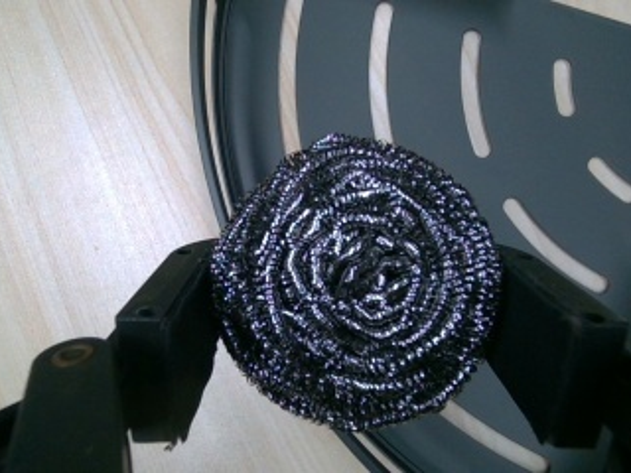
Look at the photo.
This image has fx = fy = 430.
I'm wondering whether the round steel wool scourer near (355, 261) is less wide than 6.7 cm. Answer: yes
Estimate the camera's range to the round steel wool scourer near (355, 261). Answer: 7.8 cm
